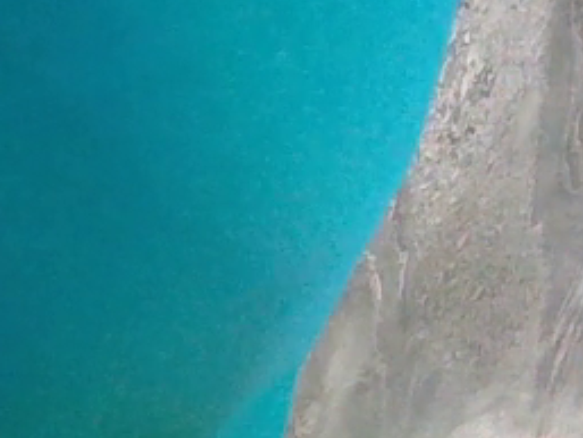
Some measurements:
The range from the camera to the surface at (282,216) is 91 mm.
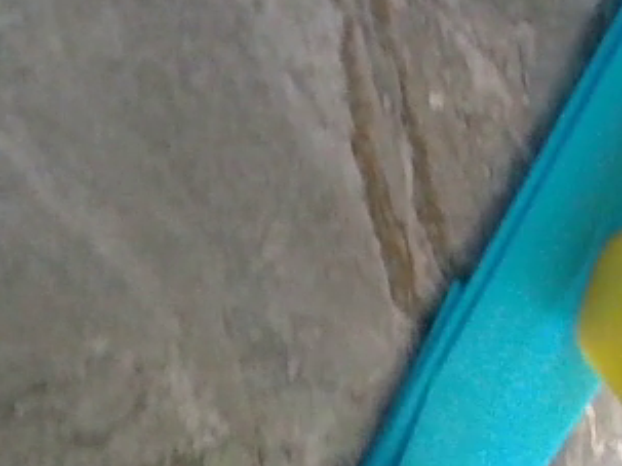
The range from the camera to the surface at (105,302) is 65 mm.
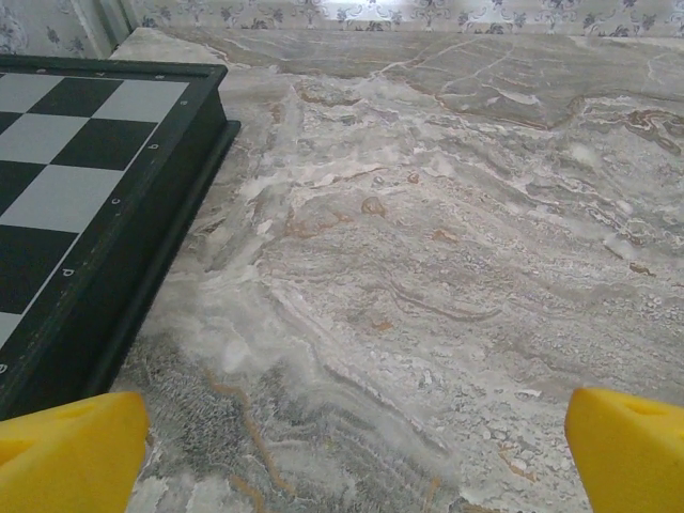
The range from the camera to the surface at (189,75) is 251 mm.
